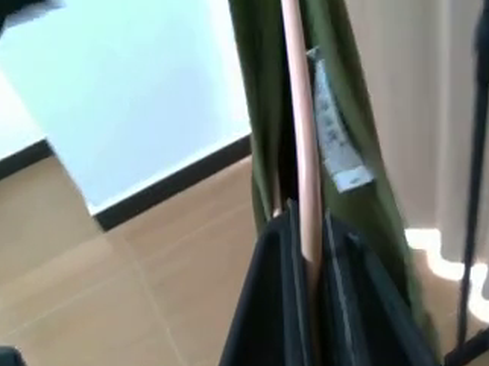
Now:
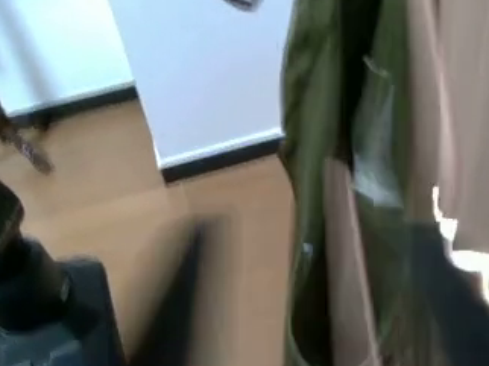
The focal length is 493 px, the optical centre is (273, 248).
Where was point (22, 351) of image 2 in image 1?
out of view
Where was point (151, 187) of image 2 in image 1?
[89, 236]
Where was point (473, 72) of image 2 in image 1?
[367, 60]
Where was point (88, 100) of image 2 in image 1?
[8, 162]
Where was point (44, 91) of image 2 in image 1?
out of view
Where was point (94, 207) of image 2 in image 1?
[36, 270]
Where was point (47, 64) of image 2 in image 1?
out of view
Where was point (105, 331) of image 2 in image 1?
out of view
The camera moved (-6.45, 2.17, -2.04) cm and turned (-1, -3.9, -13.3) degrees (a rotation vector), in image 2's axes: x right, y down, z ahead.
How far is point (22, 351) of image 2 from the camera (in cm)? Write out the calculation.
Same point in image 1: out of view, so can't triangulate
Estimated depth ≈ 49.6 cm
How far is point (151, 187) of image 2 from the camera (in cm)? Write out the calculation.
Same point in image 1: (89, 236)
Lens distortion: small
Corrected for the turn = (89, 236) rotated by (1, 3.9, 13.3) degrees = (134, 191)
Shift in x = 134 − 151 = -17 px
Pixels from centre = 134 − 273 = -139 px
Depth = (focal length × move right − pixels from centre × move ahead) / shift = (493 × (-6.45) − (-139) × (-2.04)) / (-17) = (-3179.85 − 283.56) / (-17) = -3463.41 / (-17) = 203.7 cm
